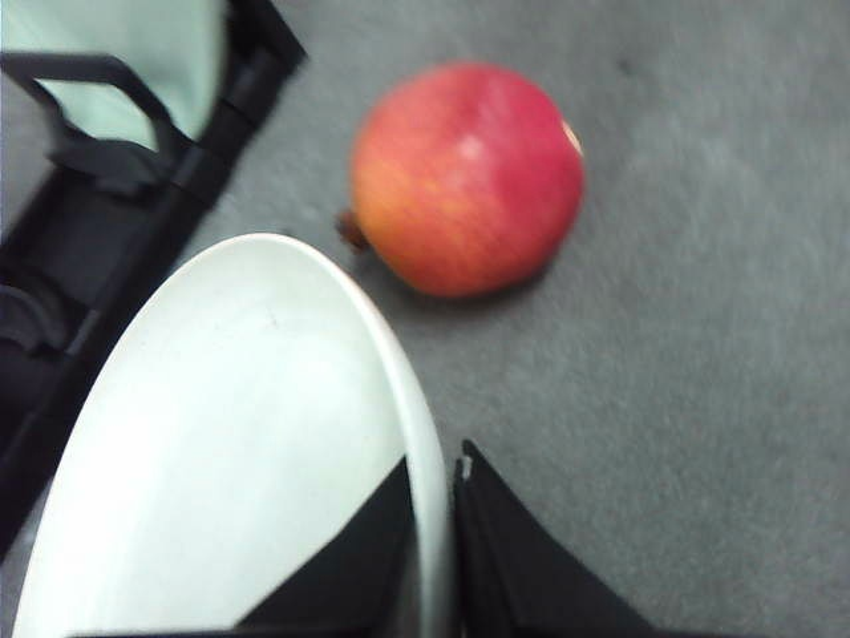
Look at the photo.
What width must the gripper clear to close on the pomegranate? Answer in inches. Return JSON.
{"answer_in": 3.0}
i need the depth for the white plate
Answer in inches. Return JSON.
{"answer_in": 7.8}
